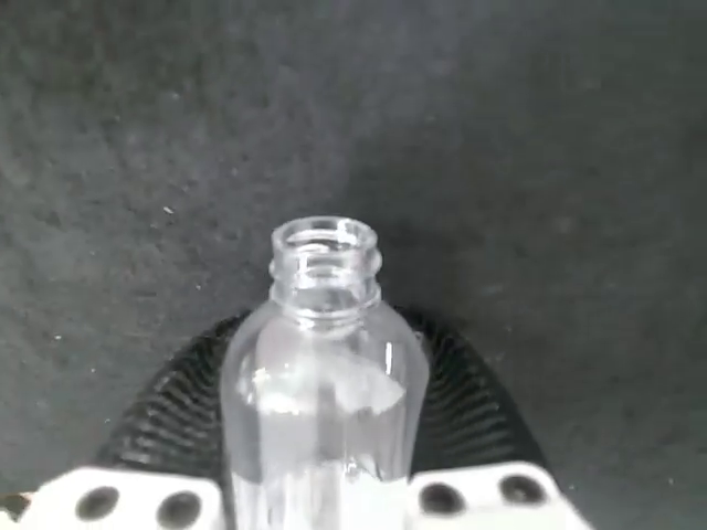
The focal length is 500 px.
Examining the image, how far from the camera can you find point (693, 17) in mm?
76

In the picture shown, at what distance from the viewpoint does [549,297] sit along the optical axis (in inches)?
4.32

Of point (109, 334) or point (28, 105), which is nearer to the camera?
point (28, 105)

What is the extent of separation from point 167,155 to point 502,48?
0.224 ft

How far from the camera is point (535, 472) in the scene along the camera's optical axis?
8.0 centimetres

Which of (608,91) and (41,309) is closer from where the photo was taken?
(608,91)

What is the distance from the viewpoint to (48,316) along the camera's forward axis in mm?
141

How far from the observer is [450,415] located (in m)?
0.093

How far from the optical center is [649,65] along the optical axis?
0.081m

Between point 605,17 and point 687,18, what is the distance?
1.2 centimetres

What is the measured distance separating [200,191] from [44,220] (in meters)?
0.043

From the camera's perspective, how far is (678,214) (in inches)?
3.73

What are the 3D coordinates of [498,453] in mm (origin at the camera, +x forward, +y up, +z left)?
(84, -33, -25)

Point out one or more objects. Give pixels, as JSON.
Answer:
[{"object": "clear bottle", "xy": [326, 366]}]

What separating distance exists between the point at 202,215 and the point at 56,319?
0.062m

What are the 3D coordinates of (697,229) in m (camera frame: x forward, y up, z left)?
(0.096, 0.006, -0.067)

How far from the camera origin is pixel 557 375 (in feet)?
0.400
